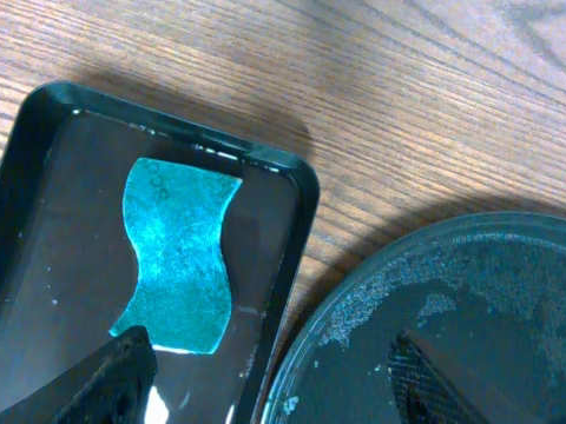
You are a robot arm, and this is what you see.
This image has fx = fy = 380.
how far is the sponge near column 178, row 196 off the gripper centerline, left or right?
A: right: 0.058 m B: left: 0.058 m
B
How close are the fingertips to the rectangular tray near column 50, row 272, distance-wise?
A: 0.060 m B: 0.115 m C: 0.220 m D: 0.032 m
C
The sponge: how far in front of the fingers, along the direction the hand points?
A: 0.228 m B: 0.150 m
B
